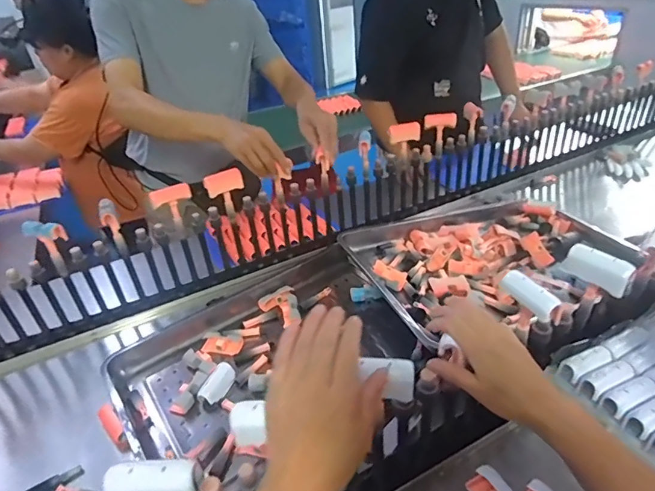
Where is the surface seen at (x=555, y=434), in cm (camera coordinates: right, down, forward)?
(20.9, 17.3, 40.2)

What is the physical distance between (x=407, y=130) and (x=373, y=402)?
0.85 metres

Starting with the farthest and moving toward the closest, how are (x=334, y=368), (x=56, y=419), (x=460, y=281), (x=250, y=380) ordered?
(x=56, y=419) → (x=460, y=281) → (x=250, y=380) → (x=334, y=368)

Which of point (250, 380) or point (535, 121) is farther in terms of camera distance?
point (535, 121)

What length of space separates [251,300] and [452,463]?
20.94 inches

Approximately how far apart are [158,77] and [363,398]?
1.11 meters

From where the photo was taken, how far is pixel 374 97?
1450 mm

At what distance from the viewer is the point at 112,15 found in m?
1.06

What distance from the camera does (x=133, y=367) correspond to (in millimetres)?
829

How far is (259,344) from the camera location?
2.827 ft

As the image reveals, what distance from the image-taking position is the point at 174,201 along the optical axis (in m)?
0.89

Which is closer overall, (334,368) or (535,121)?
(334,368)

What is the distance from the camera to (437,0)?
4.445ft

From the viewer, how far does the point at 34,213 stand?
1559 millimetres

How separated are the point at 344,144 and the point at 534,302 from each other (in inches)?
76.88

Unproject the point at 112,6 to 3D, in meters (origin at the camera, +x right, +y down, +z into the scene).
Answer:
(-0.517, -0.575, 1.058)

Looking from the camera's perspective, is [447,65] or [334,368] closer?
[334,368]

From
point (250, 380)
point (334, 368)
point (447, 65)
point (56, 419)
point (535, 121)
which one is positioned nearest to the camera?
point (334, 368)

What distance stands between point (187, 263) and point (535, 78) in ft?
7.72

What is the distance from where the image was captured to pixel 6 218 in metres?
1.53

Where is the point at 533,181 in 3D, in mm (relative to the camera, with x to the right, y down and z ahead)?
(625, -195, 1336)

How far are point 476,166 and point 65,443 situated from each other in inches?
50.80

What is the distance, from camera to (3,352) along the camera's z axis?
89.1 centimetres
